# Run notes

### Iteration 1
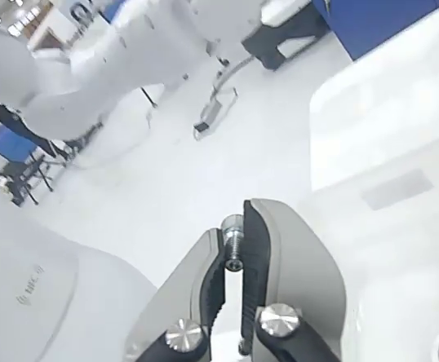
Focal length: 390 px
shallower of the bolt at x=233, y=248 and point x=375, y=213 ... the bolt at x=233, y=248

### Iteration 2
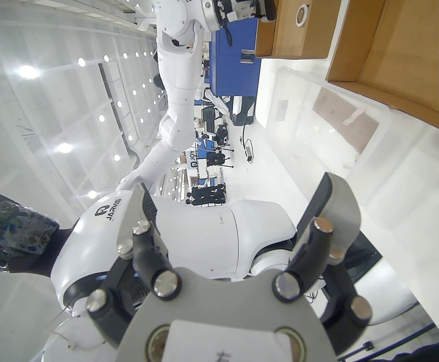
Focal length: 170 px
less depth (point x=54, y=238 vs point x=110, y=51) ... point x=54, y=238
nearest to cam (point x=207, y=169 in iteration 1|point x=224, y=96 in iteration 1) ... point x=207, y=169 in iteration 1
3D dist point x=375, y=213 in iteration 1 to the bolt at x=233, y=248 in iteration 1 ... 1.0 feet
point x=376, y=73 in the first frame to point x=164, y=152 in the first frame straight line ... 8.2 feet
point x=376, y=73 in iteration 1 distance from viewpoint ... 2.0 feet
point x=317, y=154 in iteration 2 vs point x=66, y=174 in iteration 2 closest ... point x=317, y=154 in iteration 2
